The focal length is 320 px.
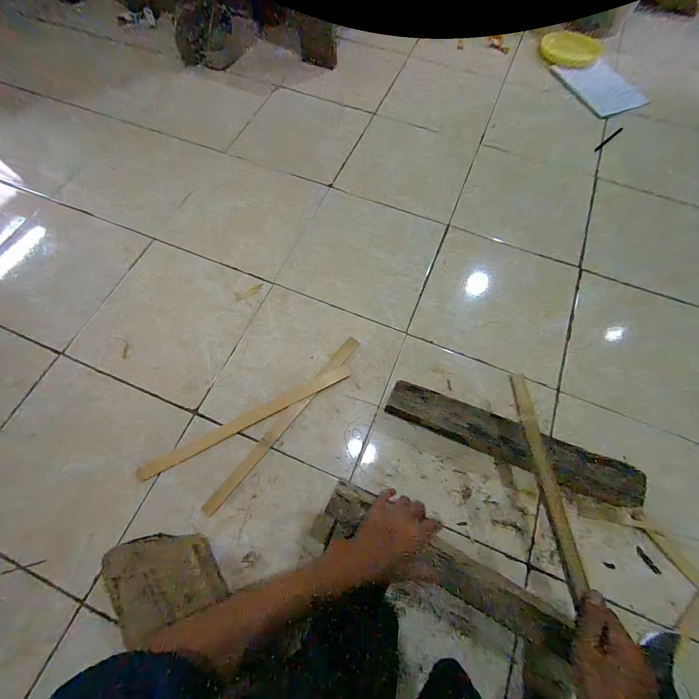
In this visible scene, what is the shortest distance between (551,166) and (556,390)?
0.583 m

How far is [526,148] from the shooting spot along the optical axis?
819 millimetres

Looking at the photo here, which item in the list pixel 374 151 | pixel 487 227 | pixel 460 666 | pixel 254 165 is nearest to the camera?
pixel 460 666

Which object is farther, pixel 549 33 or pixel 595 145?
pixel 549 33

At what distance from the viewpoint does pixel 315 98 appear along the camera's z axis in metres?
0.944

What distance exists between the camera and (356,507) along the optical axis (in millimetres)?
490

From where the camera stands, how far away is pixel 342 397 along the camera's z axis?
583 mm

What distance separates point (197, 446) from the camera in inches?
21.66

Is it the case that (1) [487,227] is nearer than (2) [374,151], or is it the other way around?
(1) [487,227]

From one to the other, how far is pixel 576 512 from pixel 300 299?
594mm

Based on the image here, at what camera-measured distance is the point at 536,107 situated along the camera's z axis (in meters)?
0.888

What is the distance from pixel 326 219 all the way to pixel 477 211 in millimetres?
352

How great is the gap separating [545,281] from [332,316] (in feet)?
1.391

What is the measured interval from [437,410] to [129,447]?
1.732 ft

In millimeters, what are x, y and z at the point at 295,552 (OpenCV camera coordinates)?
(-81, 306, 484)

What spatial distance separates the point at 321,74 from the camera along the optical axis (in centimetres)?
94.2

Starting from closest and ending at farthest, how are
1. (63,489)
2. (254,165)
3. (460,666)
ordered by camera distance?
(460,666), (63,489), (254,165)

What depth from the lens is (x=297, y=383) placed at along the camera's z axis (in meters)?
0.584

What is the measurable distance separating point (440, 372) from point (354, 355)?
163mm

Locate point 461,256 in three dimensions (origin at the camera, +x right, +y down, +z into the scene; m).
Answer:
(0.239, -0.199, 0.687)

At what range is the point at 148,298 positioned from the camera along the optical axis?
2.095 feet

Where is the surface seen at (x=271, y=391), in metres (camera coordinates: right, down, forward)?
(-0.141, 0.076, 0.578)

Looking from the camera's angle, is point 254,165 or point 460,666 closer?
point 460,666
